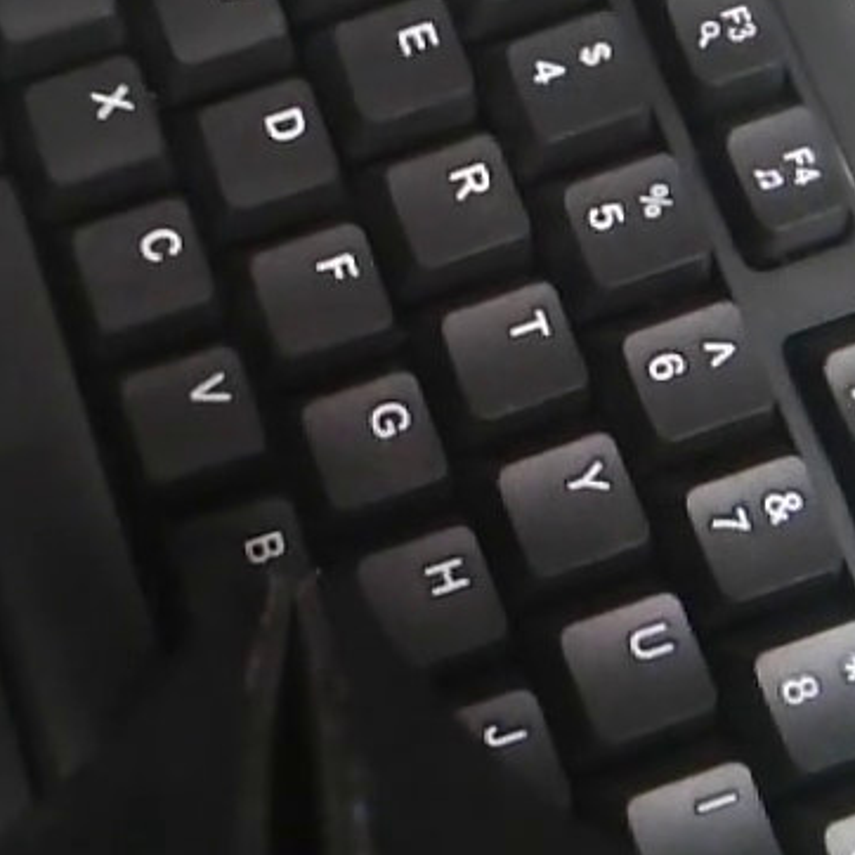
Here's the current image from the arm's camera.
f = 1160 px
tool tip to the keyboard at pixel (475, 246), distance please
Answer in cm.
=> 5.9 centimeters
